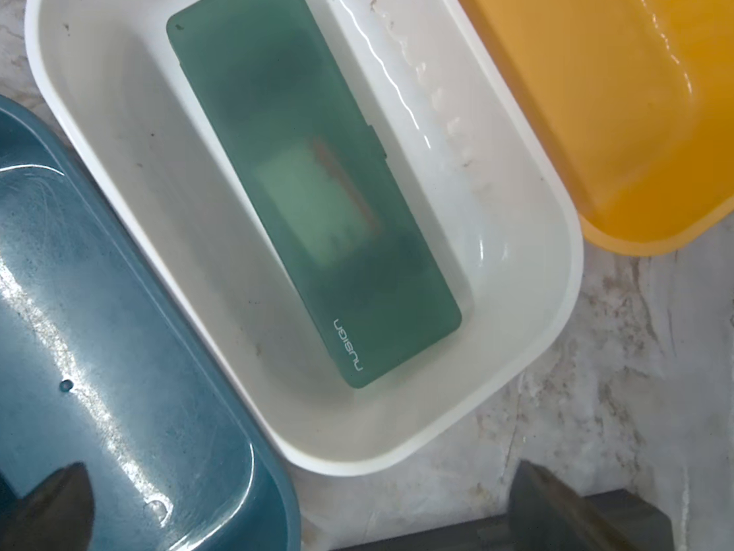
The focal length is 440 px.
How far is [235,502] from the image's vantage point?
0.793 ft

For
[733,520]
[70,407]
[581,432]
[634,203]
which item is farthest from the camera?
[733,520]

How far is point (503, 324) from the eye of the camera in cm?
22.9

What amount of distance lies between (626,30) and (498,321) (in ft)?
0.616

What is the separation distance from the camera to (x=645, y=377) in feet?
1.002

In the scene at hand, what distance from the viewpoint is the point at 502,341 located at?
22.0 cm

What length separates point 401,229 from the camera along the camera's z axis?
23.0 cm

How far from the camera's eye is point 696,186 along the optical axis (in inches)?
10.13

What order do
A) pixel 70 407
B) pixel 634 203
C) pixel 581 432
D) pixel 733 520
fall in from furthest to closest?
pixel 733 520, pixel 581 432, pixel 634 203, pixel 70 407

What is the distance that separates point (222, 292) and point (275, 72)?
108mm

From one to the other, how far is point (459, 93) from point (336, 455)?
16.3 centimetres

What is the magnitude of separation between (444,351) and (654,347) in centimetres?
15.1

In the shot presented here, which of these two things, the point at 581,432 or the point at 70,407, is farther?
the point at 581,432

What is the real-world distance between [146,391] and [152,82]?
15.4 cm

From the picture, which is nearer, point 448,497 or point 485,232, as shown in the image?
point 485,232

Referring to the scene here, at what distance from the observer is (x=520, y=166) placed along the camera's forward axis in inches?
8.27

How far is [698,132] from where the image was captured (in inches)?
11.29

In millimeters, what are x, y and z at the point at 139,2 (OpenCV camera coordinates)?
(-115, -128, 199)

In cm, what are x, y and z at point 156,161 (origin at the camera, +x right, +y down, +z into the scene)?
(-11.2, -5.7, 21.8)

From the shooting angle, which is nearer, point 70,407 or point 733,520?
point 70,407

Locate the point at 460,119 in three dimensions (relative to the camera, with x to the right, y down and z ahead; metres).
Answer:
(0.045, -0.073, 0.223)

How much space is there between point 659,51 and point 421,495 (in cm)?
28.4

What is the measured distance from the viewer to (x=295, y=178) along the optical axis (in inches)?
8.65
